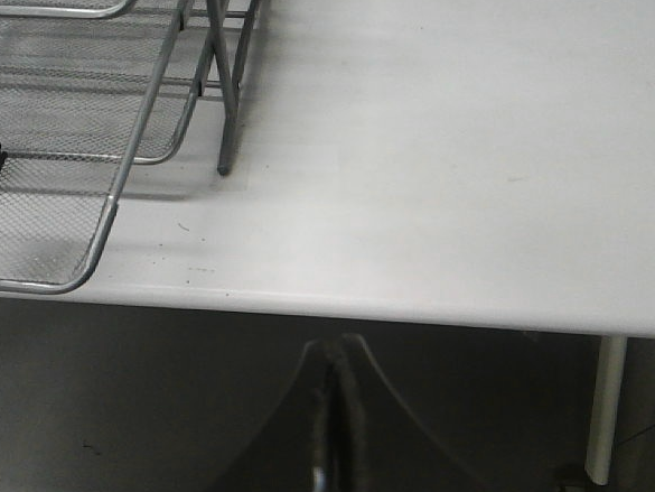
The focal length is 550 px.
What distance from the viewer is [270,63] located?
529 mm

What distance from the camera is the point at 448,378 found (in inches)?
39.76

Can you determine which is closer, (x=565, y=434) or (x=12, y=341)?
(x=565, y=434)

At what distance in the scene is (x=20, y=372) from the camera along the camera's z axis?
112.0 cm

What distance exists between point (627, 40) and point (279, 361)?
769 millimetres

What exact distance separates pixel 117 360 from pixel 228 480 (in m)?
1.15

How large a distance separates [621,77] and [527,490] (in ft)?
2.31

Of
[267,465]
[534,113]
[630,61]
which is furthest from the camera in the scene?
[630,61]

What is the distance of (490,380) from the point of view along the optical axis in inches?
39.66

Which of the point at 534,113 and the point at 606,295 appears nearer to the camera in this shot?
the point at 606,295

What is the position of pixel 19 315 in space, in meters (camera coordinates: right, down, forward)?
(-0.626, 0.141, 1.137)

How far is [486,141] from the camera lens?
1.557 ft

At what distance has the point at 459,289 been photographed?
404 millimetres

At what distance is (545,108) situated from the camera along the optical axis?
49.3cm

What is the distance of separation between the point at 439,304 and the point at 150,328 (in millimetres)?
831

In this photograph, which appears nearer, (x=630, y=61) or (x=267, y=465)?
(x=267, y=465)

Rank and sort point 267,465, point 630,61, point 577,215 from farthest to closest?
point 630,61, point 577,215, point 267,465

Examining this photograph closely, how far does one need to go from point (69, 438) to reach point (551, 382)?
2.930ft

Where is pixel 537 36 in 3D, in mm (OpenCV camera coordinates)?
(208, -207, 543)

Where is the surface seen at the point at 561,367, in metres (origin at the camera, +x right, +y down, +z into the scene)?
(0.424, 0.219, 1.011)

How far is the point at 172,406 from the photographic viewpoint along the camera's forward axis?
1.07 m

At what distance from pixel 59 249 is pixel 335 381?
39.4 centimetres

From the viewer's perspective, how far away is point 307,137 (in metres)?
0.48
